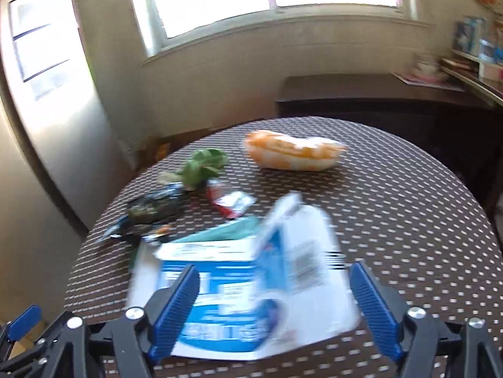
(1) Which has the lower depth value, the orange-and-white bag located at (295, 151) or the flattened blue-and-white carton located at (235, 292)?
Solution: The flattened blue-and-white carton
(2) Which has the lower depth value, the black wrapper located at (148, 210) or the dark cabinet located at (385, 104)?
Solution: The black wrapper
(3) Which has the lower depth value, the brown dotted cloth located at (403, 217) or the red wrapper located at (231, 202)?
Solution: The brown dotted cloth
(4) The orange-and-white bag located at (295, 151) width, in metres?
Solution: 0.042m
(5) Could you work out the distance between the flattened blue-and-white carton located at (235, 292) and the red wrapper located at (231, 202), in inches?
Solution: 4.8in
